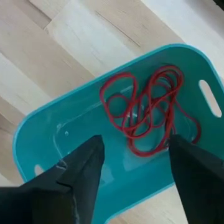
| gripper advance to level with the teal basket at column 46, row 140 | 0.068 m |
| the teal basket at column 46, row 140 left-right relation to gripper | left |
